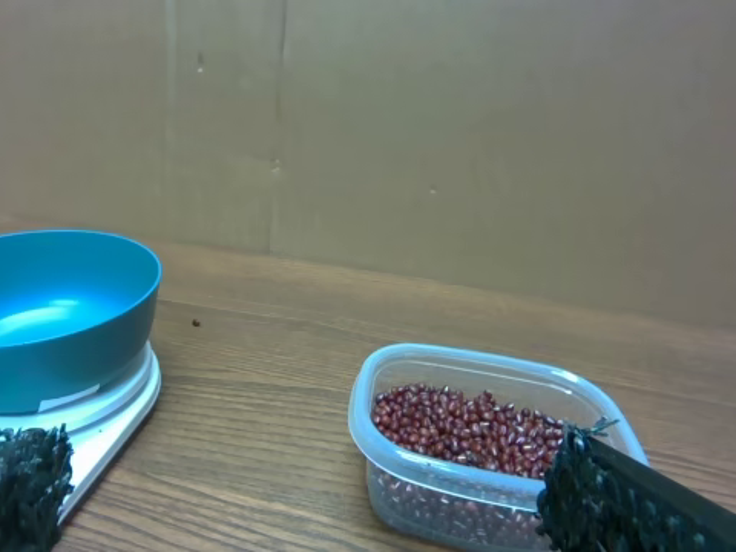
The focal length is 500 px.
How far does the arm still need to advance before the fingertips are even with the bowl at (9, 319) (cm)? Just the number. 25.3
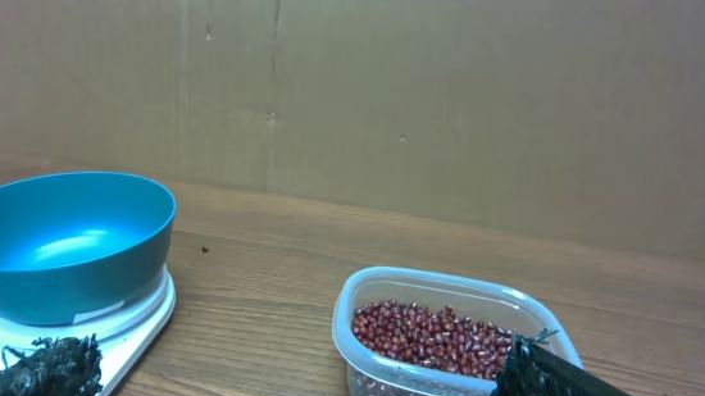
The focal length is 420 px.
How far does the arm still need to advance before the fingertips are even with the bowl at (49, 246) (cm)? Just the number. 25.3
